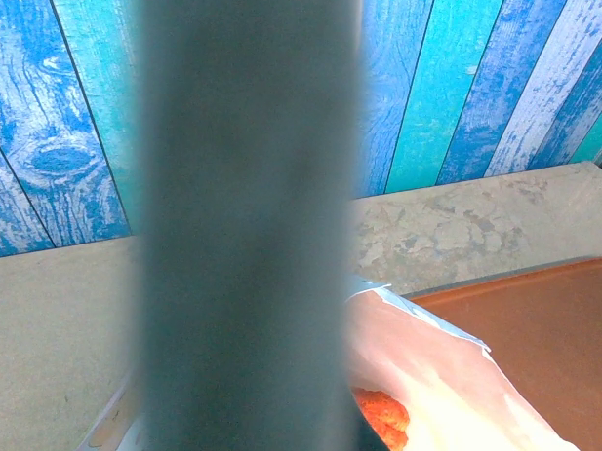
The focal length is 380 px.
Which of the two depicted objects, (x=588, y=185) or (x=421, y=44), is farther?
(x=588, y=185)

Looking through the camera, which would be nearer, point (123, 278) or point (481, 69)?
point (123, 278)

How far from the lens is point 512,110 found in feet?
1.862

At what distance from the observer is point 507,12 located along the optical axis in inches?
17.93

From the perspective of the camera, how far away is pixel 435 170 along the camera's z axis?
0.608m

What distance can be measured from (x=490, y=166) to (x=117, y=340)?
608 mm

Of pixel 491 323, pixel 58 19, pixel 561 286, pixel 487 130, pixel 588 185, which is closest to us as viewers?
pixel 58 19

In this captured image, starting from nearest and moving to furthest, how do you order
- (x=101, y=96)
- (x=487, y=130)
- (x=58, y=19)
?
(x=58, y=19) → (x=101, y=96) → (x=487, y=130)

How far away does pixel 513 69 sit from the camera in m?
0.517

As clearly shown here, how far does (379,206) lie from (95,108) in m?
0.382

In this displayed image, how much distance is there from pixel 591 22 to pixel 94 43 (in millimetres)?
606

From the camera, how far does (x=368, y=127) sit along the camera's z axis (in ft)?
1.685

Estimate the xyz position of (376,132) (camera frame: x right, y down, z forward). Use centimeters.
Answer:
(10.3, -12.7, 52.4)

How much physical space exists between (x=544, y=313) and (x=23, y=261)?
0.626 m

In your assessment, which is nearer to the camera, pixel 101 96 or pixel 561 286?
pixel 101 96

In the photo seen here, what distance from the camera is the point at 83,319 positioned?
1.338 ft

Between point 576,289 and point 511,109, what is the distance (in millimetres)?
273

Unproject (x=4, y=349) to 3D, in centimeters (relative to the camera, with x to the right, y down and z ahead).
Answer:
(-29.9, 12.5, 38.0)

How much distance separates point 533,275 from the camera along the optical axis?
48.0 centimetres

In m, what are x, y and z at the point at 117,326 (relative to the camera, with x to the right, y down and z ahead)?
(-0.196, 0.108, 0.405)

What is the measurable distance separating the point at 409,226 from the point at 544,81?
29.2 cm

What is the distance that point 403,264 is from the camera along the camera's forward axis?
49.0 centimetres

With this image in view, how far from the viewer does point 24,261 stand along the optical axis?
0.456 meters
